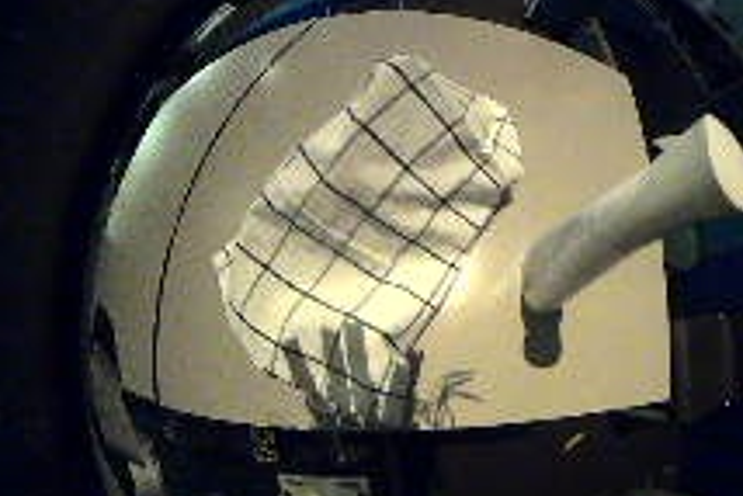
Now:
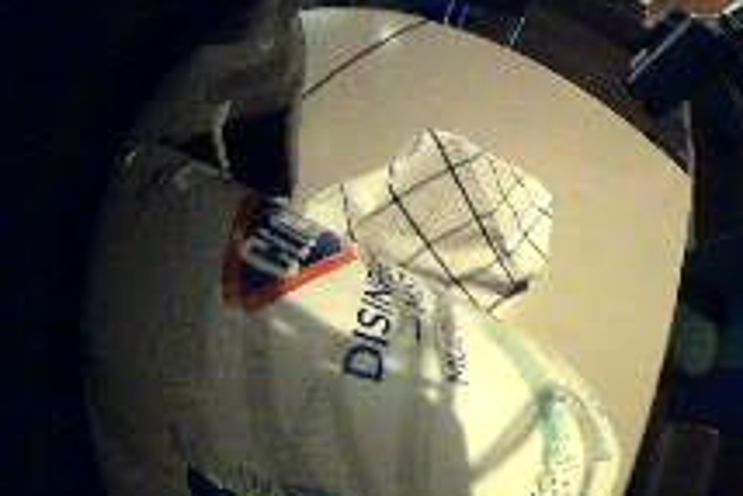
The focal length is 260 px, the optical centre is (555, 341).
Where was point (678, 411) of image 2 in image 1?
[684, 307]
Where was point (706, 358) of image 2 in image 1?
[692, 250]
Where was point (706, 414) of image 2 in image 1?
[709, 302]
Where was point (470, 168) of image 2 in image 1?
[430, 81]
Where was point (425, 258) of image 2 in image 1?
[406, 183]
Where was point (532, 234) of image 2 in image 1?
[502, 140]
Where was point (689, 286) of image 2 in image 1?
hidden
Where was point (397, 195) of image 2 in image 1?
[364, 123]
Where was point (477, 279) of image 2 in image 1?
[464, 193]
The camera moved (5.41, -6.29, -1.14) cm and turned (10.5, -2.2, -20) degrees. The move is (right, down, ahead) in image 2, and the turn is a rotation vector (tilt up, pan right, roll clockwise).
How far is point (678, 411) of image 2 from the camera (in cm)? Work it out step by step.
In image 1: (684, 307)
Lens distortion: too large to triangulate
Depth by eye ≈ 150.8 cm
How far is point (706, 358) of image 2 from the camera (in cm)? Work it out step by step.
In image 1: (692, 250)
Lens distortion: too large to triangulate
Depth by eye ≈ 132.4 cm
